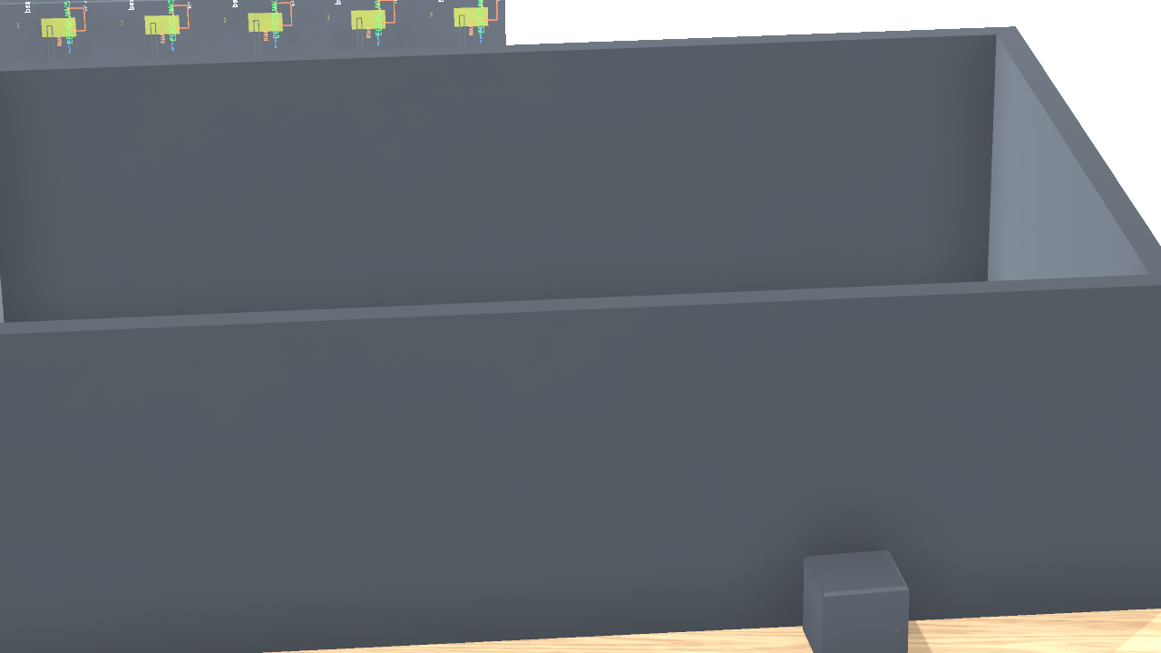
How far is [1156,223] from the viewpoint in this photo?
2302mm

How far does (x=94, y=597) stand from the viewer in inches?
64.53

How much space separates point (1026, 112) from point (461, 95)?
318 millimetres

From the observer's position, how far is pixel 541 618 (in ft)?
5.458

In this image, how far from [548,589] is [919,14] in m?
0.722

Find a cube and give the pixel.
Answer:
(855, 603)

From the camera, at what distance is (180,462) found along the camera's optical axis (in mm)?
1616

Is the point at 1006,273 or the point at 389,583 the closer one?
the point at 389,583

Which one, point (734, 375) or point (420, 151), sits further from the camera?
point (420, 151)

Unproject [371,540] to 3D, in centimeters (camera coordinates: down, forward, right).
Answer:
(10.1, 164.0, -9.9)

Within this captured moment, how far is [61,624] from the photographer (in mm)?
1643

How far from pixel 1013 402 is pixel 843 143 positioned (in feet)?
1.269

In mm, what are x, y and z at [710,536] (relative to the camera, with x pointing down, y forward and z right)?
(100, 1654, 62)

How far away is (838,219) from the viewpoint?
6.609ft

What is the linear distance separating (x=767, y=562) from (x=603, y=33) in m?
0.688

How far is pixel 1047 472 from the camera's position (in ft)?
5.434

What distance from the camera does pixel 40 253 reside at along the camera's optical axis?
6.500 feet
